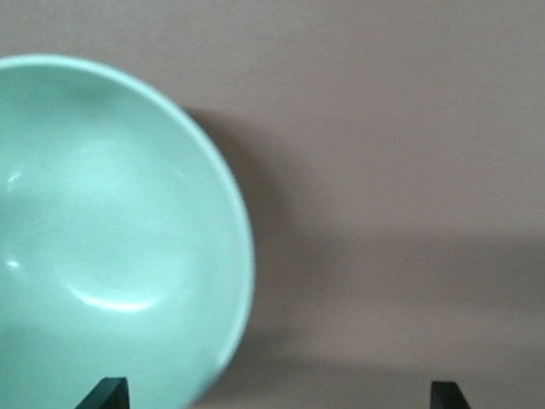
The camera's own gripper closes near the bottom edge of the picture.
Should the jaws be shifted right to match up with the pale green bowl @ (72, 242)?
Nope.
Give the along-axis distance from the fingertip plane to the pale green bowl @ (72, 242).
Approximately 6.3 cm.
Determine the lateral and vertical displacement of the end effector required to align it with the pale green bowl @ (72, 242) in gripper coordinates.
Left: 9.5 cm; up: 3.7 cm.
